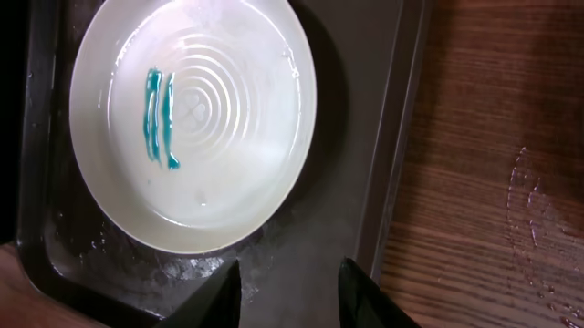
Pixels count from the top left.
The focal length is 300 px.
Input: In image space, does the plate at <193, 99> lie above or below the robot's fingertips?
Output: above
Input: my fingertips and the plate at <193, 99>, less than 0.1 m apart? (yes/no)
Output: no
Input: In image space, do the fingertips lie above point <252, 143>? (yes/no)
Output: no
